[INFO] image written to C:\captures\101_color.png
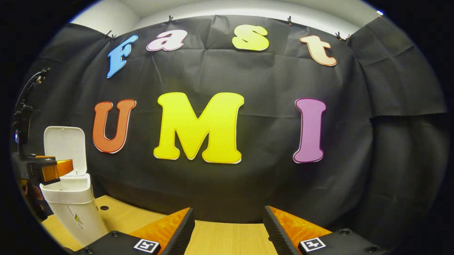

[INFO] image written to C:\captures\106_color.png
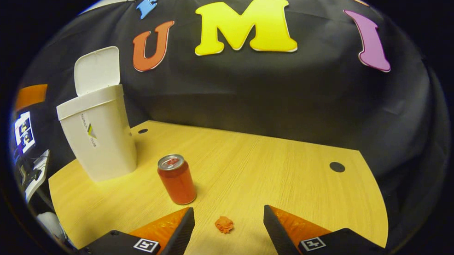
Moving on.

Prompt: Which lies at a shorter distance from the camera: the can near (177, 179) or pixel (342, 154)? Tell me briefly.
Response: The can near (177, 179), by the look of it.

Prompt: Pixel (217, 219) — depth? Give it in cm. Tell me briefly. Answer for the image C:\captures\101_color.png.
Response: Close to 53.8 cm.

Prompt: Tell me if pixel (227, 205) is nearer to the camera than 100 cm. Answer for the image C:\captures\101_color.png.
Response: Yes

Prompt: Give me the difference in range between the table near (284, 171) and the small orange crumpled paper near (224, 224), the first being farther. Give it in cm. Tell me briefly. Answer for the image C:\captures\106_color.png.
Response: 15.5 cm farther.

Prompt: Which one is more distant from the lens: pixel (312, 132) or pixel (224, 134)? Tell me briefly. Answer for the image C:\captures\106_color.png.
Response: Pixel (224, 134) is further.

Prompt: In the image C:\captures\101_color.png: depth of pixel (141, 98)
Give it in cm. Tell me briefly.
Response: Depth: 59.7 cm.

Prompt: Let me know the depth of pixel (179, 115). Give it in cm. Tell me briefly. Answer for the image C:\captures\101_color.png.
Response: The depth is 57.2 cm.

